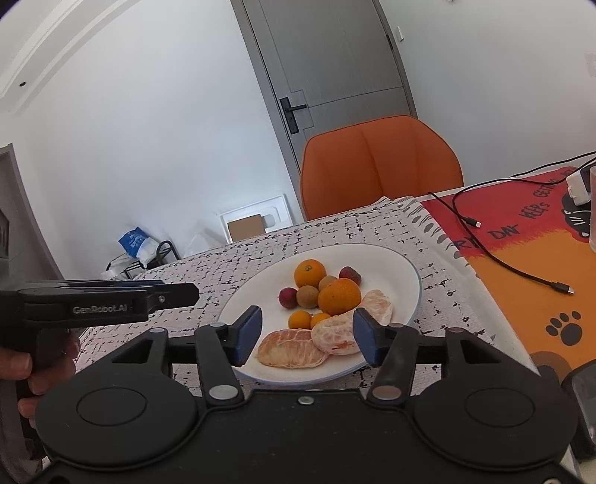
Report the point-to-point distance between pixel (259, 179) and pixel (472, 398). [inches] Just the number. 70.2
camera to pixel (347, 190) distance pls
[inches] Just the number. 30.1
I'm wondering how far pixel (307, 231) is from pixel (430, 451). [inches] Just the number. 19.3
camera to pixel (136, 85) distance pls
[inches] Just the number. 56.7
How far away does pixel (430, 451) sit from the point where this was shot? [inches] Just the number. 1.5
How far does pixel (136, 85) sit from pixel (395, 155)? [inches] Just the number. 71.8
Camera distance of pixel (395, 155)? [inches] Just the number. 30.2
